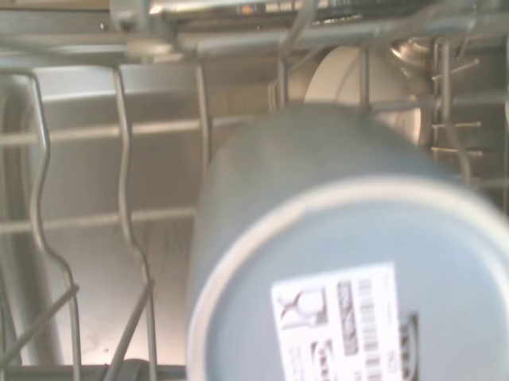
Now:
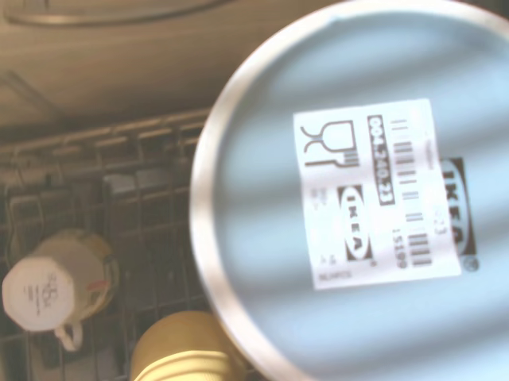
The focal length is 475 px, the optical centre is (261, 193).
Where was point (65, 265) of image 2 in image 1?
out of view
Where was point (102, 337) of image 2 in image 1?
out of view
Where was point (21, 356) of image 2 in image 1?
out of view
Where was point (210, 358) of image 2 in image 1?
out of view
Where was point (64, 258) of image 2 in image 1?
out of view
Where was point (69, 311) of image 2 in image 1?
out of view
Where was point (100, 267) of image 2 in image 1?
out of view
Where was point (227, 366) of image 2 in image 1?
out of view
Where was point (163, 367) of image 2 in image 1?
out of view
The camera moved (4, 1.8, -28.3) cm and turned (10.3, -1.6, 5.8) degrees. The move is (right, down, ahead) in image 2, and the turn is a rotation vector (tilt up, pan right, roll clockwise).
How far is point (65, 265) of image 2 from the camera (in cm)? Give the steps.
In image 1: out of view, so can't triangulate
Estimated depth ≈ 38.4 cm
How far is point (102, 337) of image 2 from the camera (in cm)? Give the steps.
In image 1: out of view, so can't triangulate
Estimated depth ≈ 46.9 cm
